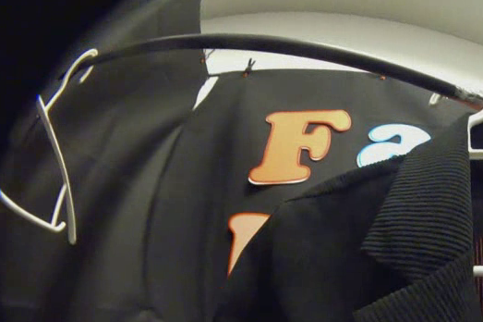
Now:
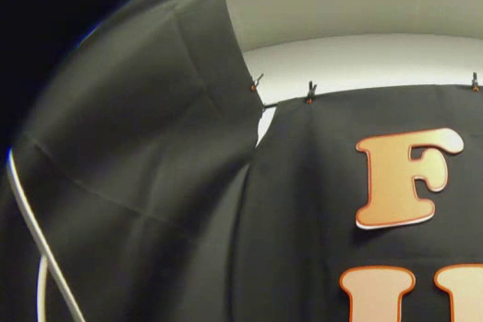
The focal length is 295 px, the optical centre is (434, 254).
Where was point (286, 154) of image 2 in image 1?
[213, 119]
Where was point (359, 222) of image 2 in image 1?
[251, 178]
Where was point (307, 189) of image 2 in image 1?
[222, 150]
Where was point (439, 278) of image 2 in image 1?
hidden
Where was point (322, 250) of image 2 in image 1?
[223, 197]
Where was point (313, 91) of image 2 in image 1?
[251, 66]
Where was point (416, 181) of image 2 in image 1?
[302, 151]
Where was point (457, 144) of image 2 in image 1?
[345, 124]
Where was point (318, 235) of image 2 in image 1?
[222, 186]
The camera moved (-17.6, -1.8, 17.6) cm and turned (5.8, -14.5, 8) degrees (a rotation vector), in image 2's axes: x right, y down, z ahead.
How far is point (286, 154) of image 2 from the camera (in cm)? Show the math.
Match in image 1: (213, 119)
Lens distortion: too large to triangulate
Depth ~ 74.2 cm
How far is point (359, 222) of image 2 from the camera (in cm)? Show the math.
Match in image 1: (251, 178)
Lens distortion: too large to triangulate
Depth ~ 65.0 cm
